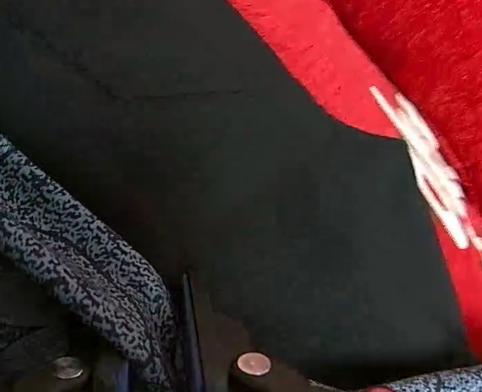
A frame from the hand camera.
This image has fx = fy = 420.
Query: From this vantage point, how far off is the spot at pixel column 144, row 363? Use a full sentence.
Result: Along the camera's viewing axis, the spot at pixel column 144, row 363 is 8.3 cm out.
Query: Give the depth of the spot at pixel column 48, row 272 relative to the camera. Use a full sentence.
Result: The distance from the camera to the spot at pixel column 48, row 272 is 8.0 cm.
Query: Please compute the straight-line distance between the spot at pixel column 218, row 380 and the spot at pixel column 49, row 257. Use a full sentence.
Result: The spot at pixel column 218, row 380 and the spot at pixel column 49, row 257 are 4.3 cm apart.
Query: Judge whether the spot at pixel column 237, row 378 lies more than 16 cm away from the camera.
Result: no
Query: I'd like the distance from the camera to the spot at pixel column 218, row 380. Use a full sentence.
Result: The depth of the spot at pixel column 218, row 380 is 7.4 cm.
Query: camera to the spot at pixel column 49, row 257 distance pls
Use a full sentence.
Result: The distance between the lens and the spot at pixel column 49, row 257 is 8.2 cm.
